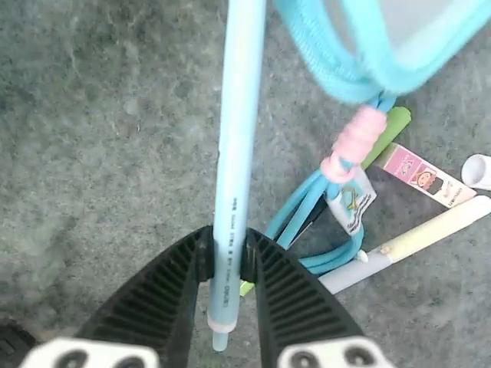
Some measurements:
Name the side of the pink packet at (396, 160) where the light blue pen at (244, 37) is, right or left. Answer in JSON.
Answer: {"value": "left"}
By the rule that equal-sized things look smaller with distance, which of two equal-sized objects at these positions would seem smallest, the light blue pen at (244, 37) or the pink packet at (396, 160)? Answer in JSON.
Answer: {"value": "the pink packet"}
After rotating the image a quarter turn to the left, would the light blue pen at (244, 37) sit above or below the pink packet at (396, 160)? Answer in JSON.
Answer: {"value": "below"}
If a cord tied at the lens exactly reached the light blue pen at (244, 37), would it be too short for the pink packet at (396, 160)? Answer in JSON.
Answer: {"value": "yes"}
